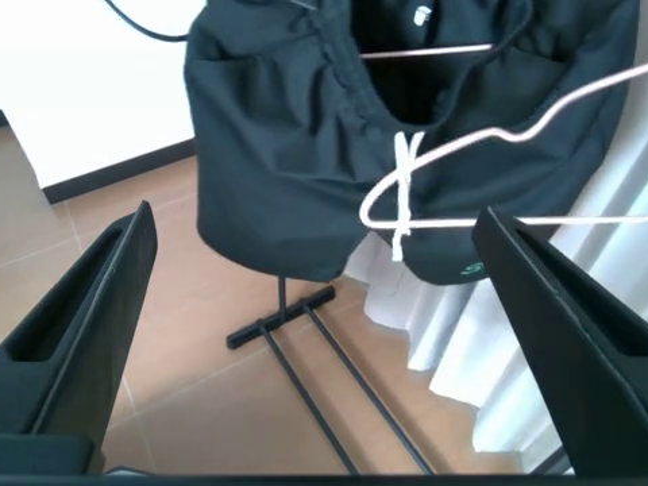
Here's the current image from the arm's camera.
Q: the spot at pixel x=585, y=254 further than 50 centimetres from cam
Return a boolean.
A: True
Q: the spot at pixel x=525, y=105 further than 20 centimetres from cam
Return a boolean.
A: True
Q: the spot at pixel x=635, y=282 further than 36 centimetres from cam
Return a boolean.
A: True
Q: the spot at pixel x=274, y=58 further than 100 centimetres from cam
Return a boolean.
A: False
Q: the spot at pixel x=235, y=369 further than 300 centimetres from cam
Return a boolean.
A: False
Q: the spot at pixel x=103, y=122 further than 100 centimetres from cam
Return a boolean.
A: True
